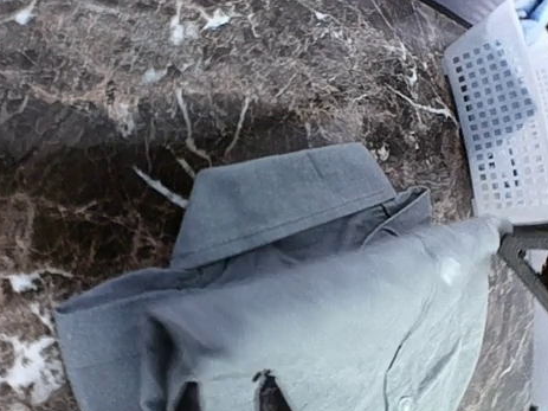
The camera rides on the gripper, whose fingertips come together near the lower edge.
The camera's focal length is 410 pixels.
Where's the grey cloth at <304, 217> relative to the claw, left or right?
The answer is right.
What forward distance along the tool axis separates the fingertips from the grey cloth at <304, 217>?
Approximately 12.6 cm.
